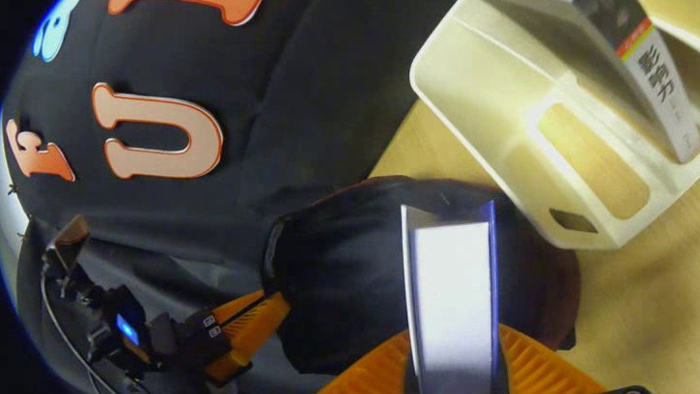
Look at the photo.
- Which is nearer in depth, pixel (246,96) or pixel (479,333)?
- Pixel (479,333)
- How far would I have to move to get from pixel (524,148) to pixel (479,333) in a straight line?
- Approximately 30.7 cm
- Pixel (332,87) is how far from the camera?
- Approximately 53.2 cm
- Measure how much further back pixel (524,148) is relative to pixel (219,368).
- Approximately 12.6 cm
